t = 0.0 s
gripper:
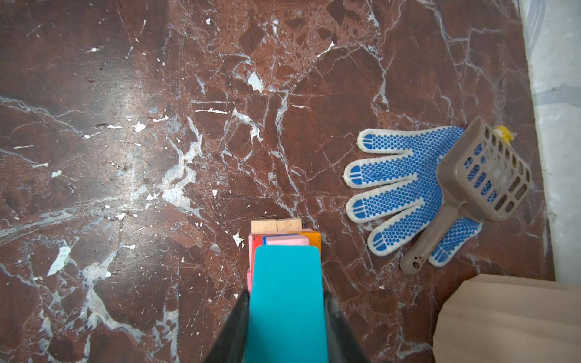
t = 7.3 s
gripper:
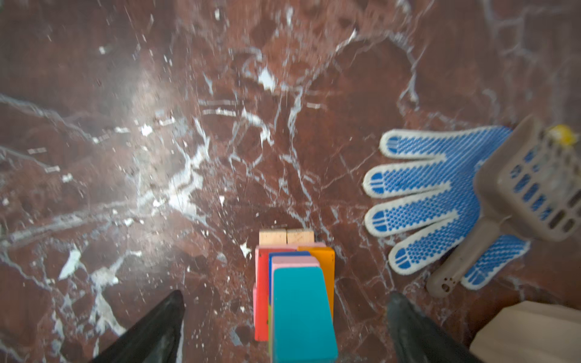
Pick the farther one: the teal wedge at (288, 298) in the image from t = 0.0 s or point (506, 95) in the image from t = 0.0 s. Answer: Point (506, 95) in the image from t = 0.0 s
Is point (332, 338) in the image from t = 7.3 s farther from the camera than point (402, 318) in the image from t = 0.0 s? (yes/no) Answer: No
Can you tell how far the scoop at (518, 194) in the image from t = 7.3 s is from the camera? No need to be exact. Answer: About 0.18 metres
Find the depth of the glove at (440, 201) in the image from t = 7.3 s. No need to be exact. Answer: About 0.20 metres
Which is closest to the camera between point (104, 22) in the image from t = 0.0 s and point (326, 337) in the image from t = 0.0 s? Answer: Point (326, 337) in the image from t = 0.0 s
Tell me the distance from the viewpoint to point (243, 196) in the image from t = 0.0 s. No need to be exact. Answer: About 0.21 metres
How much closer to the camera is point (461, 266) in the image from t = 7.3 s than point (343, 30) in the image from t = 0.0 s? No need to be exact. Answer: 0.05 metres
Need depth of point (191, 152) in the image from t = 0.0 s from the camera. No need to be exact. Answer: About 0.21 metres
